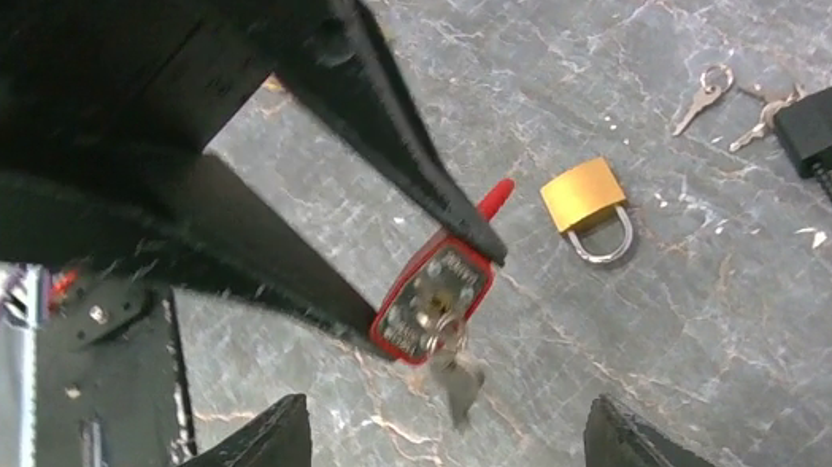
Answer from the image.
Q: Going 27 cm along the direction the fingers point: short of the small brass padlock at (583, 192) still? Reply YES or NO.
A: NO
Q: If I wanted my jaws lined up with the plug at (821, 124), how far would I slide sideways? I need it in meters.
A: Right by 0.164 m
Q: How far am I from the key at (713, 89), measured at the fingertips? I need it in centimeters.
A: Around 28.1 cm
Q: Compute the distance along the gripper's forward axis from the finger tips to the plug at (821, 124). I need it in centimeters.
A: Around 18.0 cm
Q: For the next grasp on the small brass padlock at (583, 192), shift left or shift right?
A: Right
